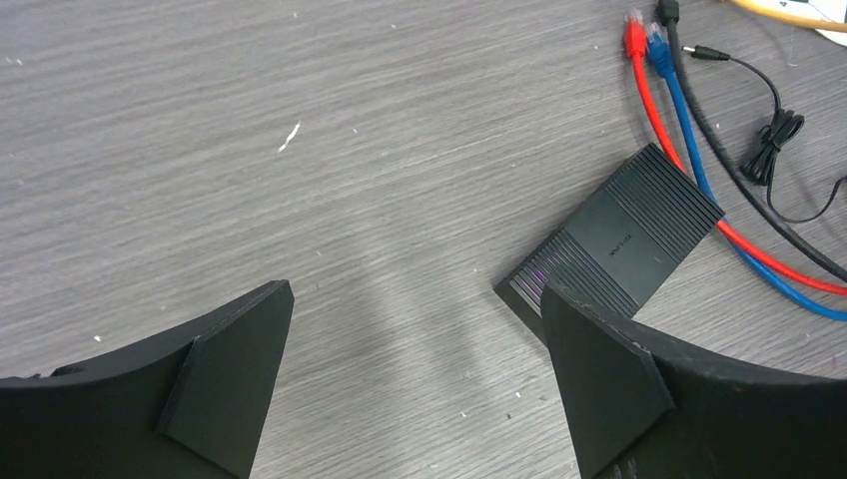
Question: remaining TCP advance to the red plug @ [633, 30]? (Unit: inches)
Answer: 10 in in the pointing direction.

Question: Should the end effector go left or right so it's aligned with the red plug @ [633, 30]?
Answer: For the red plug @ [633, 30], it's right.

